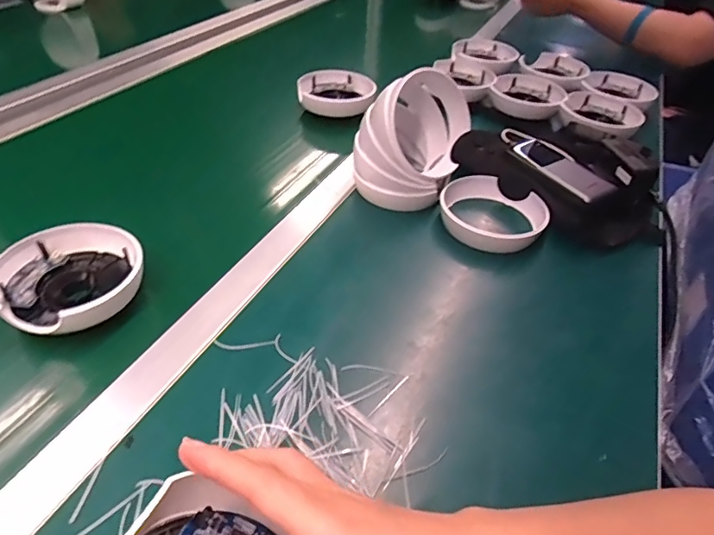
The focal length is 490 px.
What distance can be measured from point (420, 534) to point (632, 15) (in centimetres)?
116.3

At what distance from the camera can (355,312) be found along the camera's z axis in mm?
440

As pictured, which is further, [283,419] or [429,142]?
[429,142]

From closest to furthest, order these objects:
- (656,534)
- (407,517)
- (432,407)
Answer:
(407,517), (656,534), (432,407)

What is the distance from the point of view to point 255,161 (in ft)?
6.26

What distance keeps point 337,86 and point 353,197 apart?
0.898ft

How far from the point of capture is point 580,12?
1068mm

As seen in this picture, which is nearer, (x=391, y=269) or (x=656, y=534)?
(x=656, y=534)

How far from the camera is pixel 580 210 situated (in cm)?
52.7

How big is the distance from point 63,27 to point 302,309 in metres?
1.08

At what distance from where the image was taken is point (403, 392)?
38.7cm

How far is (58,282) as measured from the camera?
0.43 metres

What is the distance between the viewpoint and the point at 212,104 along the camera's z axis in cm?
175.2

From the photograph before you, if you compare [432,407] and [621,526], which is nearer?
[621,526]

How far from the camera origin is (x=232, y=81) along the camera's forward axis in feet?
5.57

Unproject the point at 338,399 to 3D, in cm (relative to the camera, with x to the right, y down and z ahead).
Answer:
(-1.4, 10.1, 37.3)

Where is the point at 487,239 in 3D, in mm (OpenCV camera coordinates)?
(136, -29, 509)

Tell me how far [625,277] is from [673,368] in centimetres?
10.8

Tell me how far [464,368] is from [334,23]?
4.514 ft

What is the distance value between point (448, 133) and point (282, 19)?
1.14m

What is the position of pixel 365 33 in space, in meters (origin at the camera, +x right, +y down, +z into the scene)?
(0.031, -0.838, 1.751)

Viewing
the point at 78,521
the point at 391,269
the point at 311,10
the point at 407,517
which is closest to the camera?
the point at 407,517

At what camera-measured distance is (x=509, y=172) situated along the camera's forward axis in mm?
593
